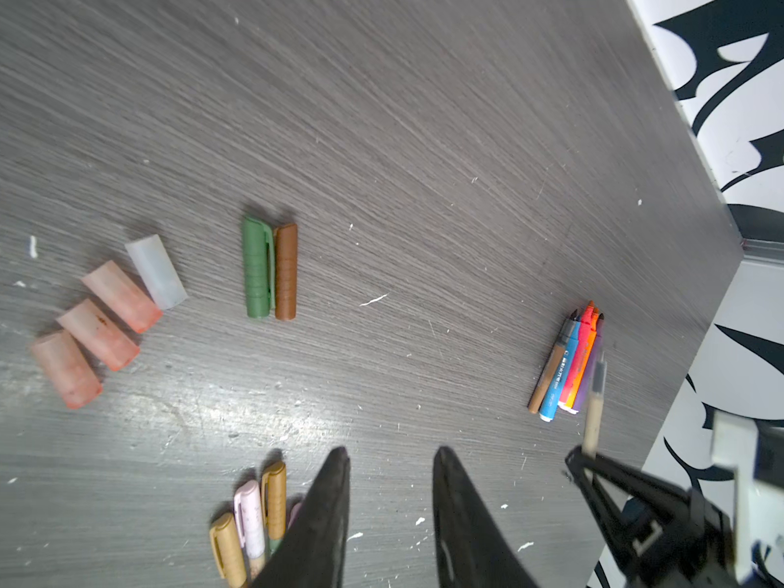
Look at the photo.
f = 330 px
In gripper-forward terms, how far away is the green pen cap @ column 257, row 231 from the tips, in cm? 12.2
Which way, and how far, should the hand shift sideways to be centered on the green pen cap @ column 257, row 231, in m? left: 0.075
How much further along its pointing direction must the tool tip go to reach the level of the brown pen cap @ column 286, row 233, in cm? 12.9
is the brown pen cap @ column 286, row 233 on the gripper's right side Nope.
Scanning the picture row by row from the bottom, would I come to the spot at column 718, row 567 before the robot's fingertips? Yep.
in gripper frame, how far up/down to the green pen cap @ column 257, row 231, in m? up: 0.026
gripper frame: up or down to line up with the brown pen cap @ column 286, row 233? up
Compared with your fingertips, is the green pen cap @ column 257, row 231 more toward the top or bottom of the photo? Top.
